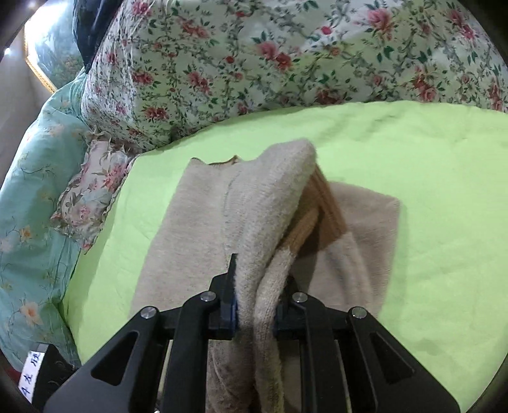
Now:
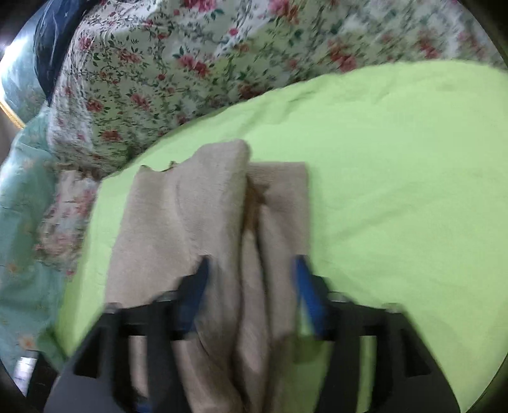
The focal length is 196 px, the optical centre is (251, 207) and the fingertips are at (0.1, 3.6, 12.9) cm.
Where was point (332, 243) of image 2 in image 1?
[410, 283]
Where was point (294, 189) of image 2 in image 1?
[386, 225]
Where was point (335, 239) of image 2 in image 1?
[413, 280]
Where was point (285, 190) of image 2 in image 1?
[379, 223]
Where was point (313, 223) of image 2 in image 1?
[395, 260]
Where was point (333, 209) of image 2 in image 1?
[417, 252]
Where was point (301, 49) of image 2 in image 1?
[388, 68]
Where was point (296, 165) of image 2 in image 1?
[391, 199]
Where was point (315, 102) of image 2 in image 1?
[398, 128]
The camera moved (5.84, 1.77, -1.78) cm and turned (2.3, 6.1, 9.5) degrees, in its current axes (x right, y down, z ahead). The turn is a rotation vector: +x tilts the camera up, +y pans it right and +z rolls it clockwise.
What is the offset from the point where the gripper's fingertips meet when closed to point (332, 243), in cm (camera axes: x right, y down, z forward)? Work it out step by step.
Same point in image 1: (410, 283)
Lens distortion: too large to triangulate
Depth by eye ≈ 14.0 cm
Right of the camera ≈ 6.2 cm
Down from the camera ≈ 2.8 cm
From the fingertips = (right, down, depth) − fingertips = (6.2, 2.8, 14.0) − (0.1, 3.6, 12.9) = (6.1, -0.8, 1.1) cm
Between the fingers? no
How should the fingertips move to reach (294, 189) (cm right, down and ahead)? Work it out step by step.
Same point in image 1: (386, 225)
Lens distortion: too large to triangulate
Depth by eye ≈ 15.4 cm
Right of the camera = (x − centre x) × depth / focal length = (294 − 251) × 15.4 / 196 = 3.4 cm
Down from the camera = (y − centre y) × depth / focal length = (189 − 207) × 15.4 / 196 = -1.4 cm
From the fingertips = (right, down, depth) − fingertips = (3.4, -1.4, 15.4) − (0.1, 3.6, 12.9) = (3.3, -5.0, 2.5) cm
Between the fingers? no
